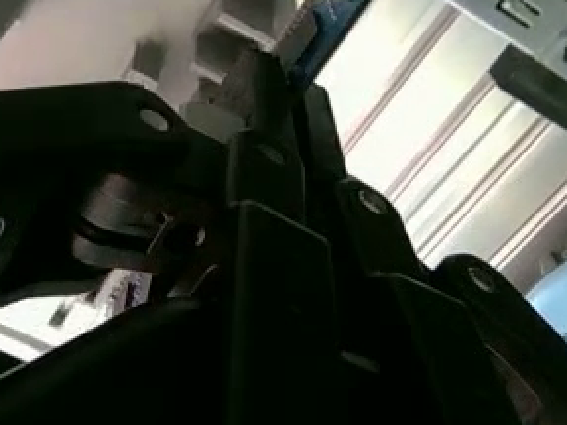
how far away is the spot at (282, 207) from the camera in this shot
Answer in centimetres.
11.1
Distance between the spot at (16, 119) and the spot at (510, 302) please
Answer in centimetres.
8.1
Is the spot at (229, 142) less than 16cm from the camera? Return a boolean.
True
